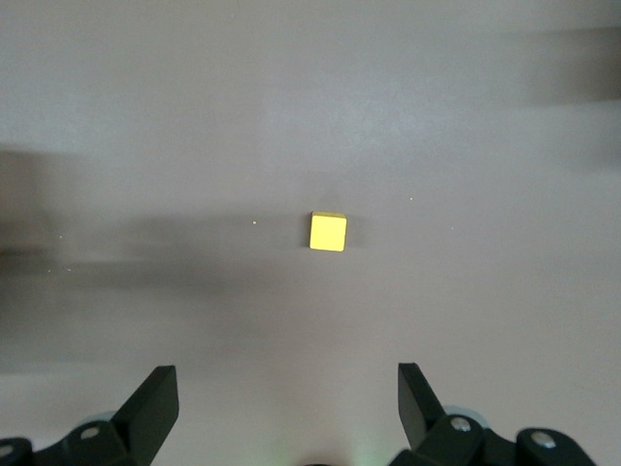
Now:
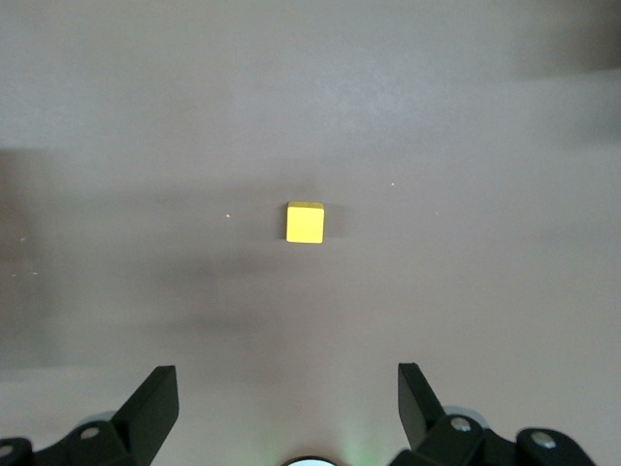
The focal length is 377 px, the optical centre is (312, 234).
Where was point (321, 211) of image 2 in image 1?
[344, 220]
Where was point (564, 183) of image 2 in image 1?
[573, 204]
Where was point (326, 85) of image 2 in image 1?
[352, 105]
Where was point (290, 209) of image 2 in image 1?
[314, 217]
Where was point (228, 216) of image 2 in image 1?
[254, 222]
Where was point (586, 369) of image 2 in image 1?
[594, 386]
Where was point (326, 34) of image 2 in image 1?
[354, 58]
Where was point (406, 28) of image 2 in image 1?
[428, 56]
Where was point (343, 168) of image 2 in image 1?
[364, 182]
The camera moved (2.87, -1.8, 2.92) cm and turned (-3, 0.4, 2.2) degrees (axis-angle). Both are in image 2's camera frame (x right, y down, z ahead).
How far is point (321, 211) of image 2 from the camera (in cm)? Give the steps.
Same point in image 1: (344, 220)
Lens distortion: small
Without the rotation = (344, 220) rotated by (3, -0.4, -2.2) degrees = (341, 199)
Parallax in x = 341 − 321 = 20 px
Pixels from centre = 341 − 312 = 29 px
Depth = (focal length × move right − pixels from centre × move ahead) ÷ parallax = (377 × 2.87 − 29 × 2.92) ÷ 20 = (1081.99 − 84.68) ÷ 20 = 997.31 ÷ 20 = 49.9 cm
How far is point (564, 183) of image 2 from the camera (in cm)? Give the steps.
Same point in image 1: (573, 204)
Lens distortion: small
Without the rotation = (573, 204) rotated by (3, -0.4, -2.2) degrees = (569, 174)
Parallax in y = 174 − 183 = -9 px, too small to triangulate
Depth by eye ≈ 55.0 cm
